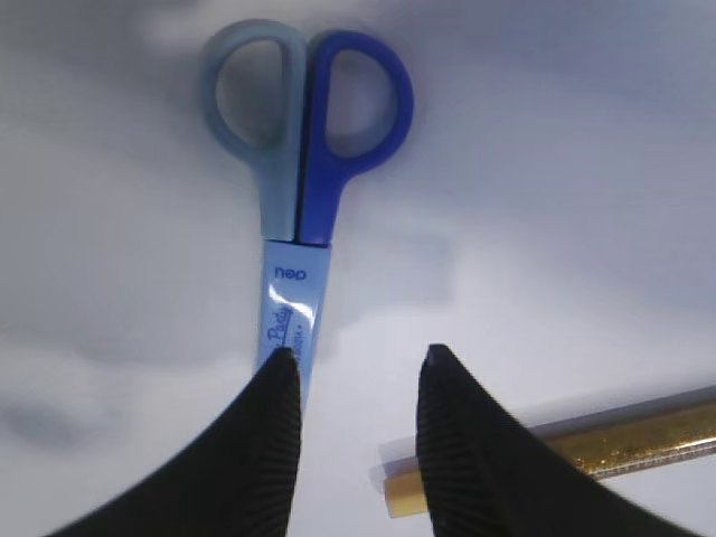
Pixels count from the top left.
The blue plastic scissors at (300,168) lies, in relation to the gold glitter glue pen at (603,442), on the left side of it in the image.
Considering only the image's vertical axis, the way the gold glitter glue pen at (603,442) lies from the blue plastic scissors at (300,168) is down.
